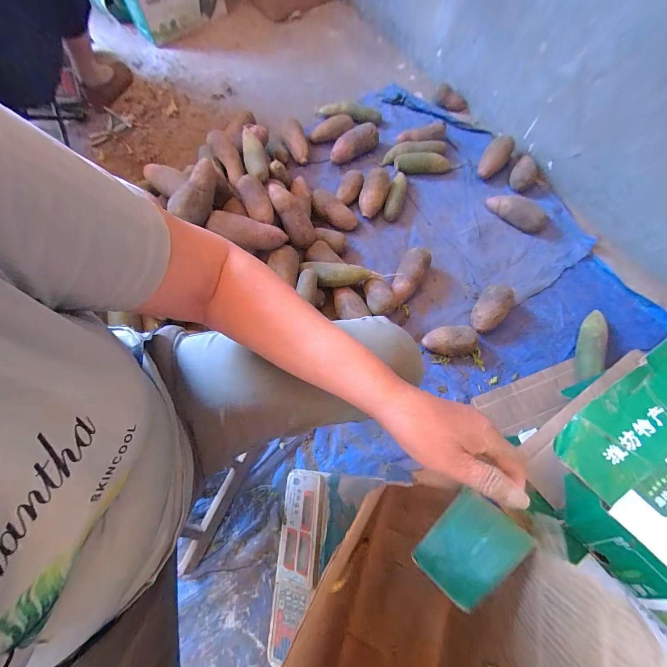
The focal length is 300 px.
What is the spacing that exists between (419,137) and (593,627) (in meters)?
1.17

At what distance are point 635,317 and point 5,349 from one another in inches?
44.29

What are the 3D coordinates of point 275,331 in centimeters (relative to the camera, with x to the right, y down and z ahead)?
(-5.1, -0.2, 26.7)

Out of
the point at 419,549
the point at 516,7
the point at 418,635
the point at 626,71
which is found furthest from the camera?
the point at 516,7

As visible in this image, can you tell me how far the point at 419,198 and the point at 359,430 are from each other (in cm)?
71.3

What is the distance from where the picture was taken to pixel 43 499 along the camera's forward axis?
0.18 metres

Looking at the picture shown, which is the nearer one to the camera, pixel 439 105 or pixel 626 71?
pixel 626 71

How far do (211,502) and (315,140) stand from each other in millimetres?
1068

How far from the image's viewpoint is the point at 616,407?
405 mm

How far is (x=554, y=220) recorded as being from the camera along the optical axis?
2.850 ft

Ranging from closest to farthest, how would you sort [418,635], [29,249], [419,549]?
[29,249] < [419,549] < [418,635]

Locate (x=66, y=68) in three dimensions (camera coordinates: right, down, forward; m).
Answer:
(-0.738, -0.733, 0.837)

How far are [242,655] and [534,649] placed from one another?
23.44 inches

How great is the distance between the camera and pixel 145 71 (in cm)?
104.1

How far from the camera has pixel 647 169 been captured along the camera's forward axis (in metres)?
0.74

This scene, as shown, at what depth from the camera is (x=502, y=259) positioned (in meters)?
0.87

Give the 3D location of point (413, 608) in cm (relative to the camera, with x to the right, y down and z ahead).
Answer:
(11.8, 40.7, 44.9)

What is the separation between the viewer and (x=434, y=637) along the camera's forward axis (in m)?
0.43

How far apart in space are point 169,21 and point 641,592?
1.63 meters

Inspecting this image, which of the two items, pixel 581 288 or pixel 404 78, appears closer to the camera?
pixel 581 288

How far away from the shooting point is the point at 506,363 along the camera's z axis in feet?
2.52

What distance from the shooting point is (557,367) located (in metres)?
0.76

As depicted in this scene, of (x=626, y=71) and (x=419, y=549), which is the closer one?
(x=419, y=549)
